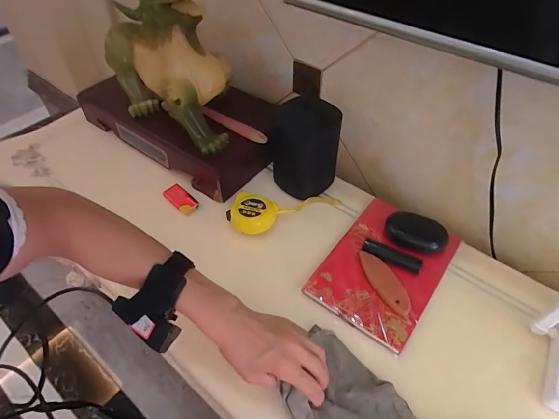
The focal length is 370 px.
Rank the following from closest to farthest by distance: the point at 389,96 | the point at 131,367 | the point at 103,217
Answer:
the point at 103,217
the point at 389,96
the point at 131,367

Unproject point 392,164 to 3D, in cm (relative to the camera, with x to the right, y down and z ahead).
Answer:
(20.1, -8.0, 66.5)

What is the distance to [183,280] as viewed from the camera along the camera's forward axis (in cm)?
37.2

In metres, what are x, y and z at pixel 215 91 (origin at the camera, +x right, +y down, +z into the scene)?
(-0.111, -0.205, 0.653)

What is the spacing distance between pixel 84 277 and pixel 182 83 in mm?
746

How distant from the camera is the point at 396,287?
0.490 m

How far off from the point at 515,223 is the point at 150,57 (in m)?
0.651

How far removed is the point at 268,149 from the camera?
64.7cm

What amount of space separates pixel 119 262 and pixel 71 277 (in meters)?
0.841

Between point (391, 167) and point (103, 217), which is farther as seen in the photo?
point (391, 167)

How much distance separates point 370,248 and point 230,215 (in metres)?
0.219

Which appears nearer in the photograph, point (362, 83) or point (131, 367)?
point (362, 83)

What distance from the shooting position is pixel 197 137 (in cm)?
61.3

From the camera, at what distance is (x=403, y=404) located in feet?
1.362

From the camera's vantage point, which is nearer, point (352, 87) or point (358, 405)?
point (358, 405)

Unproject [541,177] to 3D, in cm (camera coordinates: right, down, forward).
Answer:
(33.8, -4.1, 48.4)

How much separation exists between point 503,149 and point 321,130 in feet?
0.813

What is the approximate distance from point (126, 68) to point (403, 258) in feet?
1.893

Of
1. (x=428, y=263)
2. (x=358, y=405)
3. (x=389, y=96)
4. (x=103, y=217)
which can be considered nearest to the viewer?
(x=103, y=217)

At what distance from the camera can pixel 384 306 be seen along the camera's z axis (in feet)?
1.614

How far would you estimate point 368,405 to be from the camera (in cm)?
41.7

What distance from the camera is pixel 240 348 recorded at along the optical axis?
37.4 cm

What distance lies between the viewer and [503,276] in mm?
532
